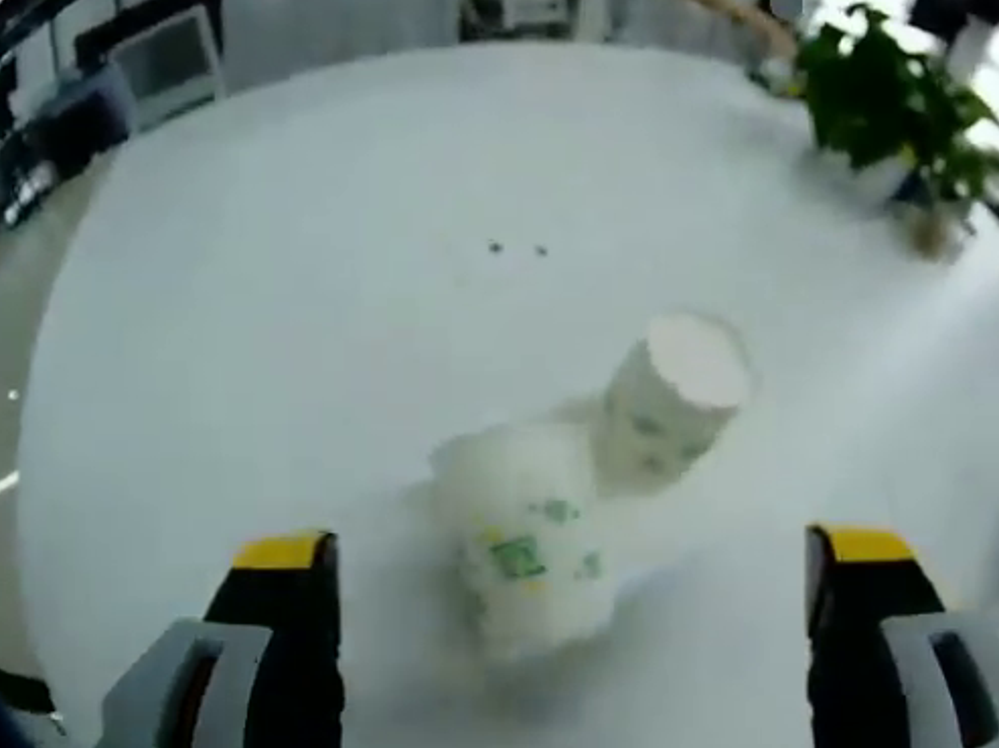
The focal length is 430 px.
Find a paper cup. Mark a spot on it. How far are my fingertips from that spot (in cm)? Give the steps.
Where the fingertips would meet: at (553, 517), depth ≈ 12.4 cm
Paper cup: at (681, 384), depth ≈ 16.2 cm
Ahead = object depth − fingertip depth = 16.2 − 12.4 = 3.8 cm
Right of the fingertips ≈ 4.9 cm
Down from the fingertips ≈ -3.7 cm
Total distance = √(ahead² + right² + down²) = √(3.8² + 4.9² + (-3.7)²) = 7.2 cm
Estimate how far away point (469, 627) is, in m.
0.165
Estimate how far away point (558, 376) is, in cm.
25.5
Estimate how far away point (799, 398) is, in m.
0.276
